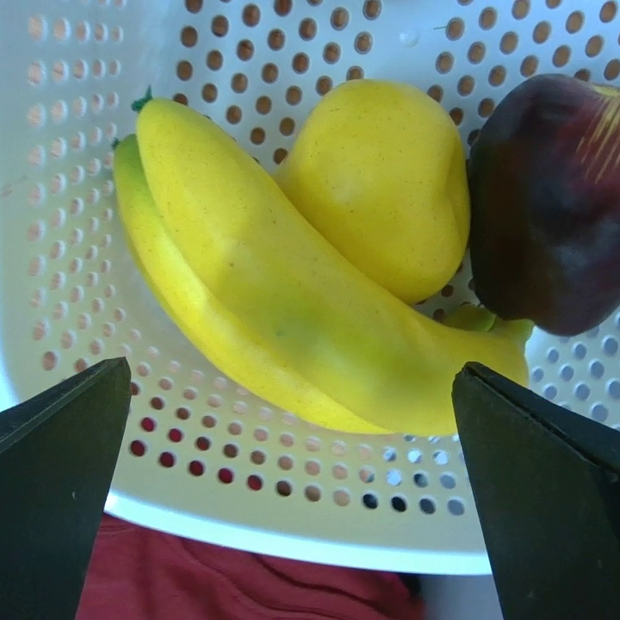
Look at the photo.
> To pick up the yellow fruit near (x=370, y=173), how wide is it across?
Approximately 6.7 centimetres.
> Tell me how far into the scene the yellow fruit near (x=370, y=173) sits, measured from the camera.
Approximately 16.6 centimetres.
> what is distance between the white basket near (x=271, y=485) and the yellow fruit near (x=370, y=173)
Approximately 12.8 centimetres.
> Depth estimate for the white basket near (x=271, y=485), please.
Approximately 22.2 centimetres.
